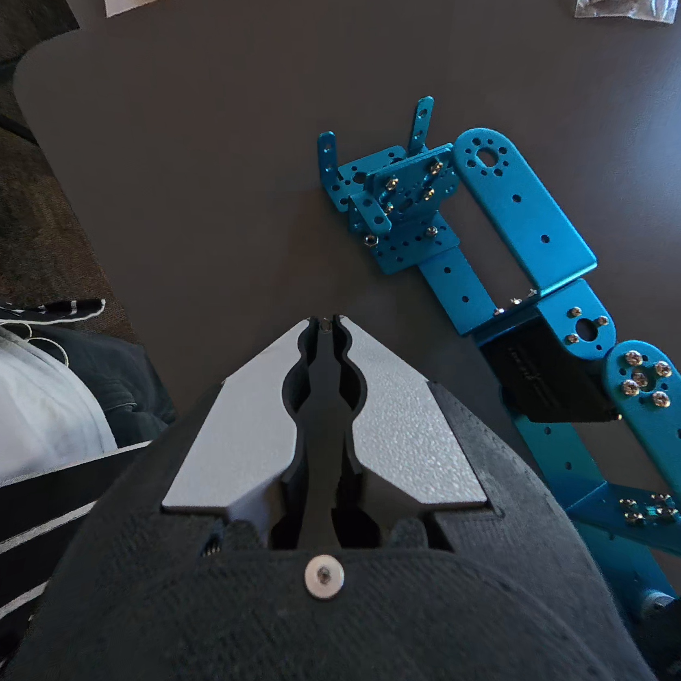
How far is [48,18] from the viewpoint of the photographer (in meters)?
1.195

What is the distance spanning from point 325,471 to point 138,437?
0.175 meters

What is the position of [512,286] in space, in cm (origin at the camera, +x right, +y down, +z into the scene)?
(9.2, -2.8, 17.9)

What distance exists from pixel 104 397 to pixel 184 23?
0.266 m

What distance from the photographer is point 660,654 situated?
0.116 metres

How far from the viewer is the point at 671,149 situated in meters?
0.198

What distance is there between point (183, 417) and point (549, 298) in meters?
0.123

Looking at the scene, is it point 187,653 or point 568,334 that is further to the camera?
point 568,334

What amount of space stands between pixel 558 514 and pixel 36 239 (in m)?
1.587

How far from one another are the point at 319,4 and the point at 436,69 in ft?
0.234

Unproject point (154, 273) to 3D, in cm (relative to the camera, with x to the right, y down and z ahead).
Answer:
(-9.0, -3.2, 15.6)

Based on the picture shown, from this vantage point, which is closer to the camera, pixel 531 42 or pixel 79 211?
pixel 79 211

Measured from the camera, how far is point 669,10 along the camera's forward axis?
204 millimetres

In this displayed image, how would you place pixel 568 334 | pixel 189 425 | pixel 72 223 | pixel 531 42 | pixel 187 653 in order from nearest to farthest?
pixel 187 653
pixel 189 425
pixel 568 334
pixel 531 42
pixel 72 223

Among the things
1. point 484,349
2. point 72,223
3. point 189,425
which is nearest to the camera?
point 189,425

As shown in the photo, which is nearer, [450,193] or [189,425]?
[189,425]

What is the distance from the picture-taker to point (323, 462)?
0.158 m

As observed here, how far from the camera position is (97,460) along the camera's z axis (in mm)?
177

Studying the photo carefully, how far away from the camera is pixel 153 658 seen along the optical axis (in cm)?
4.0

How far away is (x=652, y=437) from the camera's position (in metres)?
0.101

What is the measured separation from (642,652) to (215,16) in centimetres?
33.4

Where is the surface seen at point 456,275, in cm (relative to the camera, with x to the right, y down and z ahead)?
(5.8, -3.2, 16.9)

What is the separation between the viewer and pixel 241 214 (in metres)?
0.164
